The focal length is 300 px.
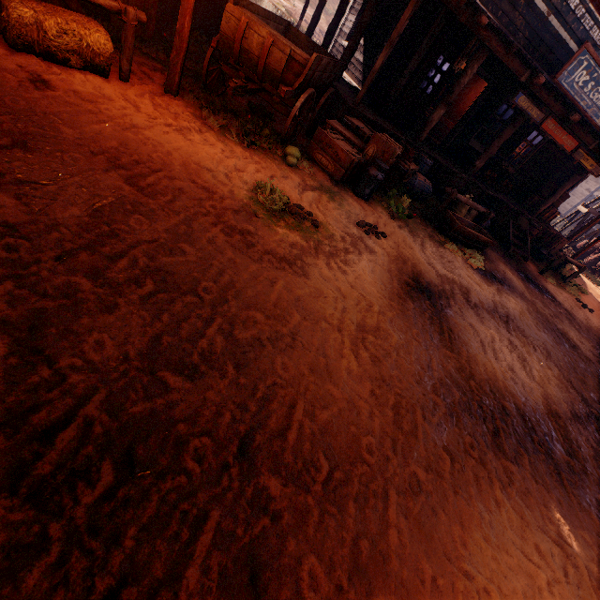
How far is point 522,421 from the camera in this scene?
3.97 m

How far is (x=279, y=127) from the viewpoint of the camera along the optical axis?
6961mm

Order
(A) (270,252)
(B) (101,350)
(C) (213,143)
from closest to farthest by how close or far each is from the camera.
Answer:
(B) (101,350) → (A) (270,252) → (C) (213,143)

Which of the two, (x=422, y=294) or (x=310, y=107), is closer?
(x=422, y=294)

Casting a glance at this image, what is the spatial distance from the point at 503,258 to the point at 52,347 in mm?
11216

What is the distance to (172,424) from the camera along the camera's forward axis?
1939 millimetres

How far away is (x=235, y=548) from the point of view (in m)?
1.69

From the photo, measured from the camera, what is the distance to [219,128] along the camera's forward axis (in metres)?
5.25

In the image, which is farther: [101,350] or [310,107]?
[310,107]

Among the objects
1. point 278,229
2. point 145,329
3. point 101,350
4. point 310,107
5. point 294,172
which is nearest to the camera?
point 101,350

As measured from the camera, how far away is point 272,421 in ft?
7.43

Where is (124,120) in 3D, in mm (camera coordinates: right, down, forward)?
(-2305, -2354, 3934)

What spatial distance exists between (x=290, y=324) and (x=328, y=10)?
39.3 m

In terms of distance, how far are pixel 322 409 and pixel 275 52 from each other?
519cm

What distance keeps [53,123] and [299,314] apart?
3365 mm

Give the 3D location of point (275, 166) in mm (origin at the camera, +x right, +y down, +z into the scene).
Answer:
(-445, -2392, 5371)

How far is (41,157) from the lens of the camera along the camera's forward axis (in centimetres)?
284

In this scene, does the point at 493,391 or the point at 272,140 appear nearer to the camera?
the point at 493,391

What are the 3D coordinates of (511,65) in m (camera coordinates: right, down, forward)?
(5.17, -5.74, 7.33)

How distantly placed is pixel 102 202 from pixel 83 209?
0.20 m

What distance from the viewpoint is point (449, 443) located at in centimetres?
304

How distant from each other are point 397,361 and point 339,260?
64.5 inches

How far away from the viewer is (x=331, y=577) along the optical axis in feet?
5.96
